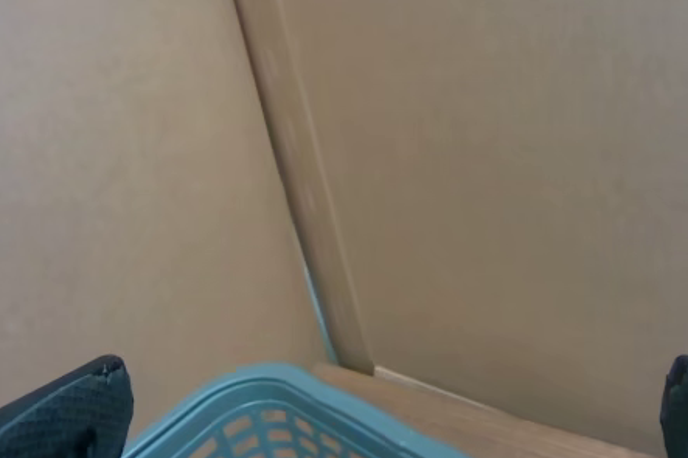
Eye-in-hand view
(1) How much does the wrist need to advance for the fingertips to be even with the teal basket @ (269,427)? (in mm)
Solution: 266 mm from the fingertips.
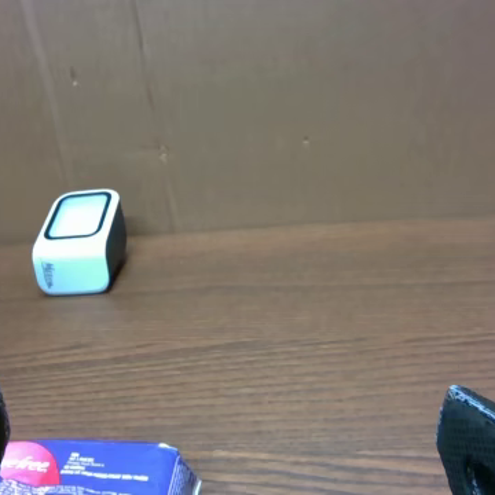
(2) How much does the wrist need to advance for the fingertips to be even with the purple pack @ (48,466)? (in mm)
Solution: 88 mm from the fingertips.
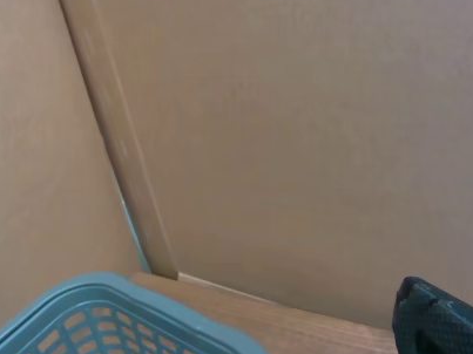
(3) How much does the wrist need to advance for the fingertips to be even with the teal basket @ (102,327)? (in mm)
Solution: 271 mm from the fingertips.
